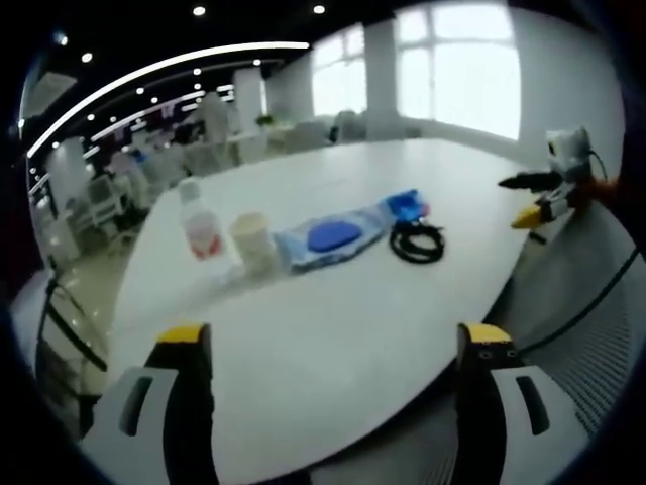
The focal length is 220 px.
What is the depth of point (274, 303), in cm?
28.8
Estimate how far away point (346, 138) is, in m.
2.365
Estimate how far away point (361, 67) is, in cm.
270.7
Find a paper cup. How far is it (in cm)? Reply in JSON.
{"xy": [249, 229], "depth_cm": 30.5}
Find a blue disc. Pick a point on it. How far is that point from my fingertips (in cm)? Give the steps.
Where the fingertips would meet: pixel (327, 320), depth ≈ 12.4 cm
Blue disc: pixel (328, 236), depth ≈ 40.4 cm
Forward = object depth − fingertip depth = 40.4 − 12.4 = 28.0 cm
Right of the fingertips ≈ -0.3 cm
Down from the fingertips ≈ -5.1 cm
Distance = √(forward² + right² + down²) = √(28.0² + (-0.3)² + (-5.1)²) = 28.5 cm
